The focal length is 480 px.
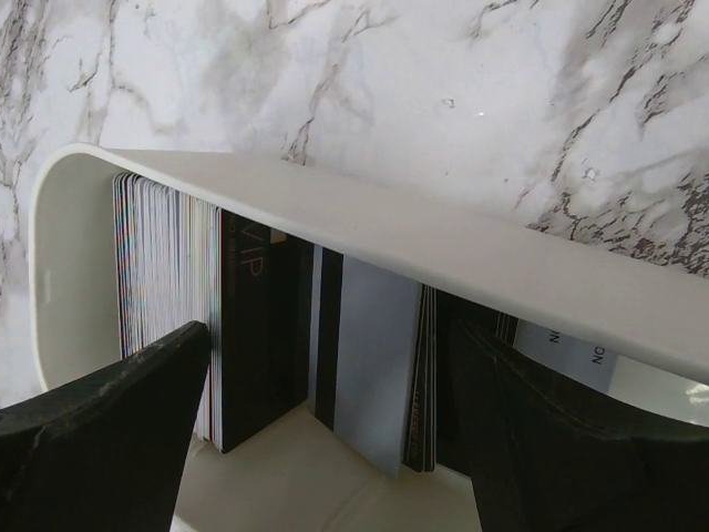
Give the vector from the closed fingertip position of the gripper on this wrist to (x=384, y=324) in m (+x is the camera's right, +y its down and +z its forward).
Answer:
(0.017, -0.002, 0.009)

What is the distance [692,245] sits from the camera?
13.2cm

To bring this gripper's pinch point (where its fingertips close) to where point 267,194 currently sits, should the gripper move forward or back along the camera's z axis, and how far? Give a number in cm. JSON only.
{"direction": "back", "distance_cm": 2.9}

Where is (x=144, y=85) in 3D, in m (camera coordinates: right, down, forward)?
(-0.100, -0.085, 0.227)

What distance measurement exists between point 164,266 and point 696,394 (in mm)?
163

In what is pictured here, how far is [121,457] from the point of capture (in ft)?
0.293

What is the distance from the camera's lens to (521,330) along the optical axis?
0.153 m

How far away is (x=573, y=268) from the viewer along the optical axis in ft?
0.366

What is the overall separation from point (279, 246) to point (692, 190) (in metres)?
0.123

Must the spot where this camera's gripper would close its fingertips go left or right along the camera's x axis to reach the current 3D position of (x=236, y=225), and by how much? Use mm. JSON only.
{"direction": "left", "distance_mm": 28}

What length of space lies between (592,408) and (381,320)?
0.277 feet

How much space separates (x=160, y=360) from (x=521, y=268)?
8.3cm

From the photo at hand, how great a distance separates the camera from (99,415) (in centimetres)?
8.2

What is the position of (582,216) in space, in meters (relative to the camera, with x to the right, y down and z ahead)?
(0.069, -0.015, 0.145)

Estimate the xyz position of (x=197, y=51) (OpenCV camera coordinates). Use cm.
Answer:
(-6.8, -9.3, 20.8)

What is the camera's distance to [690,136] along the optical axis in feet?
0.420

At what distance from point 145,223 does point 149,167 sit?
3.8cm

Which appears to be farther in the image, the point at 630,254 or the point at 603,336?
the point at 630,254

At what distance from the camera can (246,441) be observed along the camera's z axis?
0.554 ft

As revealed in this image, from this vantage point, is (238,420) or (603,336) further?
(238,420)

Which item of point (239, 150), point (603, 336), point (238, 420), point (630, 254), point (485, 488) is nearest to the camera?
point (603, 336)

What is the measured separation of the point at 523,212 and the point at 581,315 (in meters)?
0.077

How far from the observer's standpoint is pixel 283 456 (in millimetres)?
169

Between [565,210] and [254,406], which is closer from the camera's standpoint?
[565,210]

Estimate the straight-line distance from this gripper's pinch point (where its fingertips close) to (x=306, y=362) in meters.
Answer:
0.040

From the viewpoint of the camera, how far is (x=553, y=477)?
0.076 meters

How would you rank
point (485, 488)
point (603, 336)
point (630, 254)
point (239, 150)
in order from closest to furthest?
point (603, 336)
point (485, 488)
point (630, 254)
point (239, 150)
